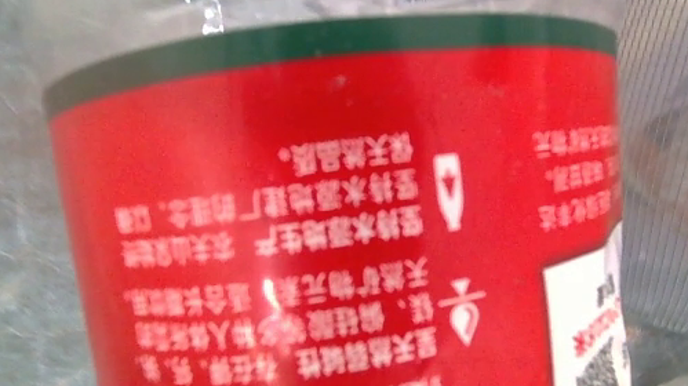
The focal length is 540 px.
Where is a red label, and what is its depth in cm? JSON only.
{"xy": [320, 244], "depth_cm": 4.8}
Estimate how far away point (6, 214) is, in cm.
24.5
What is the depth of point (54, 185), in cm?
25.3
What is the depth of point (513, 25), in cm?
5.1
